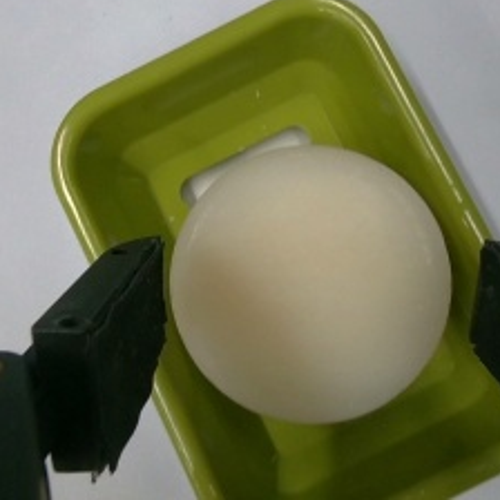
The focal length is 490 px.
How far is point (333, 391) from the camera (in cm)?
10.4
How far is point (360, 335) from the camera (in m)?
0.103
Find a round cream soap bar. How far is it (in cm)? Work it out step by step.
Location: (309, 284)
Edge pixels: (277, 417), (343, 148)
Size in pixels = √((343 - 277)² + (417 - 148)²) = 277 px
Physical size ≈ 6.1 cm
Distance = focal length × physical size / size in pixels = 490 × 6.1 / 277 = 10.8 cm
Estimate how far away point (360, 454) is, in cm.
13.0
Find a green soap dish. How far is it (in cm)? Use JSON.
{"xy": [90, 146], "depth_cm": 12.5}
